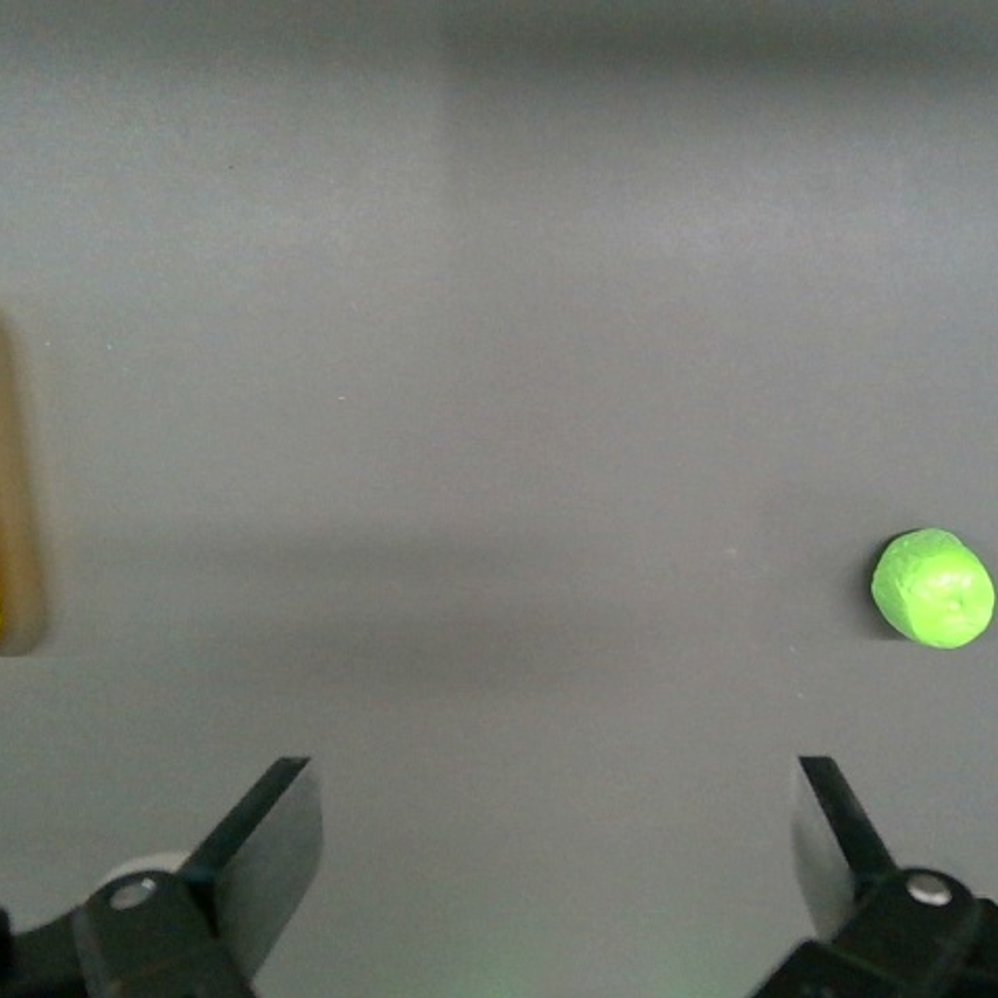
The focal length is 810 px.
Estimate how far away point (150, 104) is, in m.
0.519
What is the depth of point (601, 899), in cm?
63.7
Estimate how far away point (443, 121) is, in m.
0.517
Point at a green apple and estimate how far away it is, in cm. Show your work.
Pixel: (932, 587)
Edges: (889, 545), (979, 634)
Size in pixels = sqrt((979 - 889)**2 + (634 - 545)**2) = 127 px
Physical size ~ 7.9 cm
Depth = focal length * physical size / size in pixels = 810 * 7.9 / 127 = 50.4 cm
